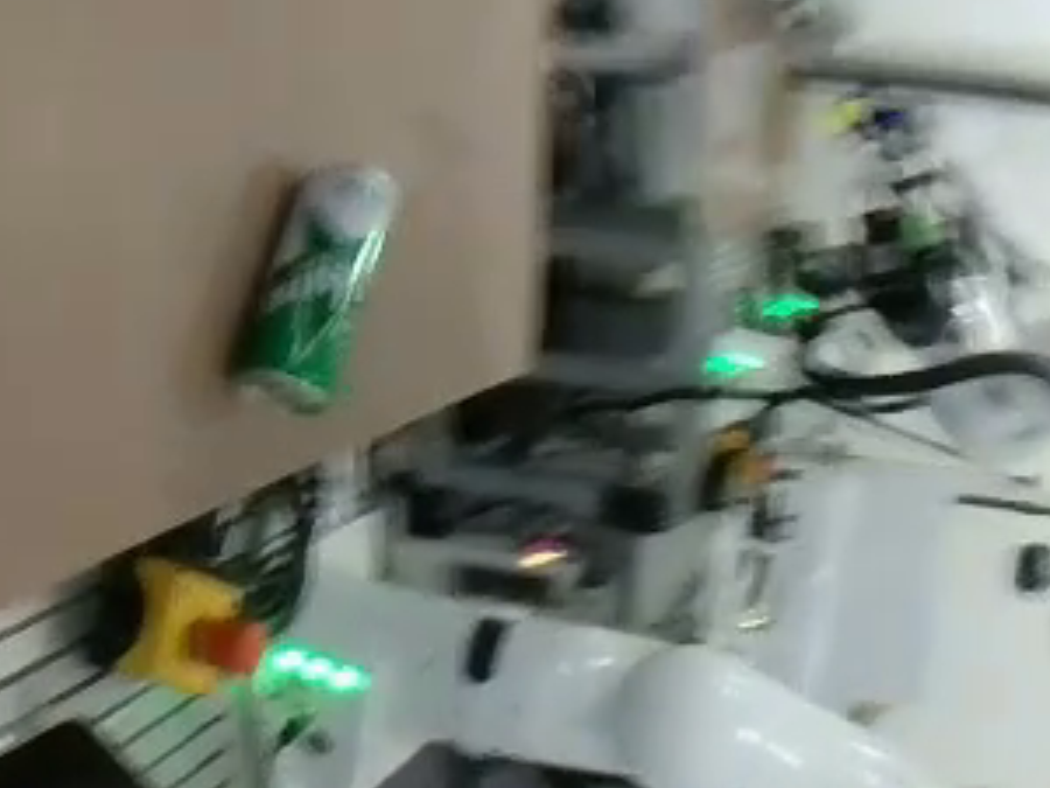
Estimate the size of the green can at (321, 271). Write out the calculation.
True size ≈ 13.2 cm
Edge pixels: (281, 401), (353, 170)
Size in pixels = √((353 - 281)² + (401 - 170)²) = 242 px
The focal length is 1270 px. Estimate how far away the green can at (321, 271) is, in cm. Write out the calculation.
Depth = focal length · true size / size in pixels = 1270 · 13.2 / 242 = 69.3 cm
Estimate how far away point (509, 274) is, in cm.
101.0
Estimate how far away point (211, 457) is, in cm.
65.0
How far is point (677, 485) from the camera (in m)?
2.556
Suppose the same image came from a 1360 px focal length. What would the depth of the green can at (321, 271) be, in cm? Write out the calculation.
Depth = focal length · true size / size in pixels = 1360 · 13.2 / 242 = 74.2 cm
